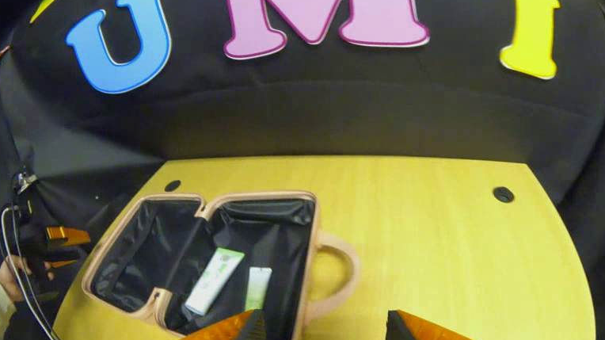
Operator: Work out how far the smaller pale packet at (258, 288) is from the camera's viewpoint. Tell me briefly.
Robot: About 0.360 meters from the camera.
Operator: Which one is deeper in the image, the green-and-white tube at (214, 280) or the spot at pixel (435, 312)? Tell me briefly.
Robot: I'd go with the green-and-white tube at (214, 280).
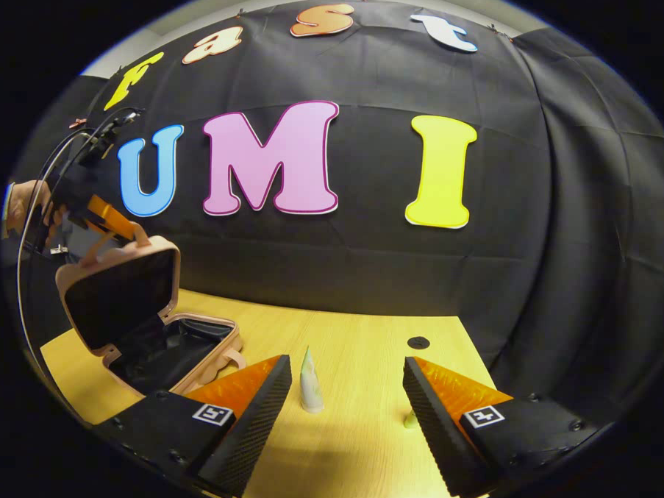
Operator: Work out how far the wooden table at (359, 353) is from the camera's viewpoint. Tell me briefly.
Robot: About 0.470 meters from the camera.
Operator: Which one is deeper in the image, the thin green-capped tube at (409, 419) or the spot at pixel (489, 197)? Tell me briefly.
Robot: I'd go with the spot at pixel (489, 197).
